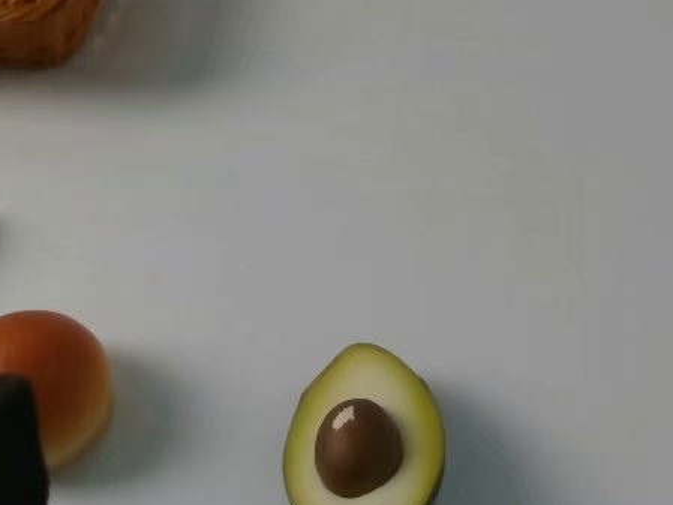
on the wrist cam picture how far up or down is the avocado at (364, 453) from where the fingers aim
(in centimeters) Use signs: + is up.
-15.5
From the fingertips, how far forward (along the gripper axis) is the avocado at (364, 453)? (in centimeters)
17.4
